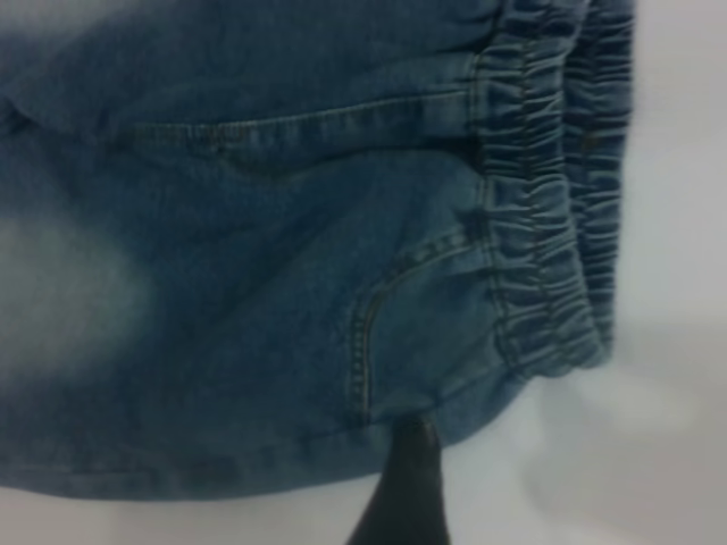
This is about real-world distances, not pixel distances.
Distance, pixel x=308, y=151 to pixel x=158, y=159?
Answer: 3.5 in.
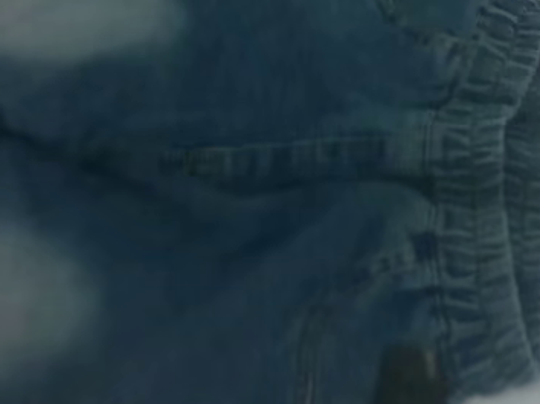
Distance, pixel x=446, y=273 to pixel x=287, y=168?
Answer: 4.4 in.
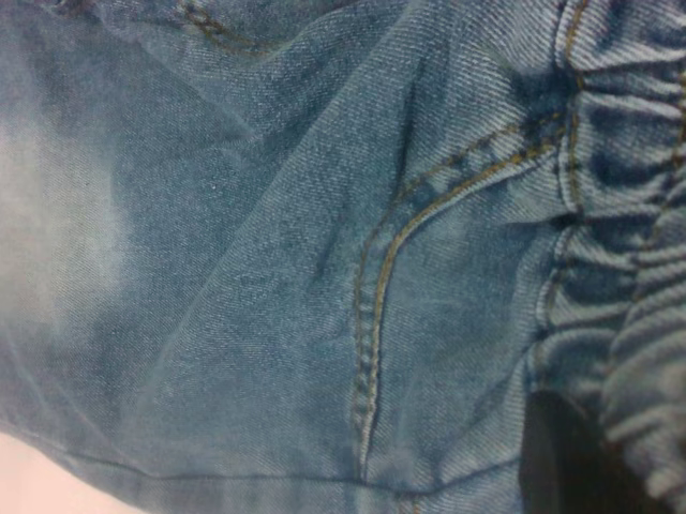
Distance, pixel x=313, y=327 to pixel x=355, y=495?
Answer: 2.0 in.
